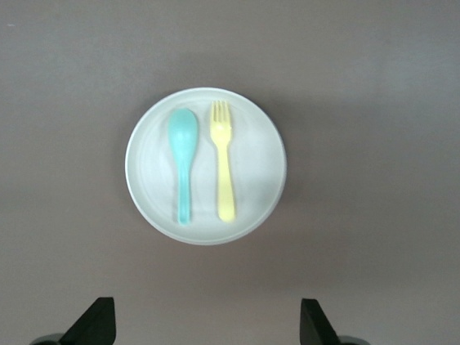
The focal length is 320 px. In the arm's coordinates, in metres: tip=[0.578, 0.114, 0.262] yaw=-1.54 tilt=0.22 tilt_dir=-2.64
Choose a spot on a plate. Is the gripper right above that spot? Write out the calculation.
Plate: at (204, 165)
Where the gripper would land: (198, 191)
Error right in the image ≈ 0.009 m
Error up in the image ≈ 0.034 m
Image right, in the arm's axes = (cos(yaw), sin(yaw)) = (cos(-1.54), sin(-1.54)) = (0.031, -1.000)
Image up, in the arm's axes = (-sin(yaw), cos(yaw)) = (1.000, 0.031)
Move = error right · image right + error up · image up = 0.009 · (0.031, -1.000) + 0.034 · (1.000, 0.031) = (0.034, -0.008) m
New position = tip + move = (0.578, 0.114) + (0.034, -0.008) = (0.612, 0.106) m
Length of the move = √(0.034² + (-0.008)²) = 0.035 m
Lined up (within 0.02 m)? 0.035 ≥ 0.02, so no
